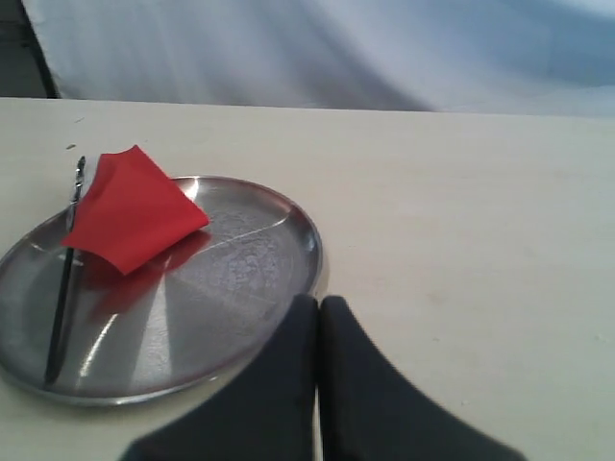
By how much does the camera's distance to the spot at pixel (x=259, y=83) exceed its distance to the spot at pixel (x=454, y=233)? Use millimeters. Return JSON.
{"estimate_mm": 692}

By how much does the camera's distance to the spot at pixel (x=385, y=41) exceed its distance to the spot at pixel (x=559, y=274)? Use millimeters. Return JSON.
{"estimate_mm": 636}

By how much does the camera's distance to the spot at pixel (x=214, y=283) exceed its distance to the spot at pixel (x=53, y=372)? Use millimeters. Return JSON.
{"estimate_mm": 75}

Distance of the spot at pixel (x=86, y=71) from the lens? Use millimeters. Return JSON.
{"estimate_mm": 1210}

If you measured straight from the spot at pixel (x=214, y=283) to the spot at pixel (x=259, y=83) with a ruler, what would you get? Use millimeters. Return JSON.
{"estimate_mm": 834}

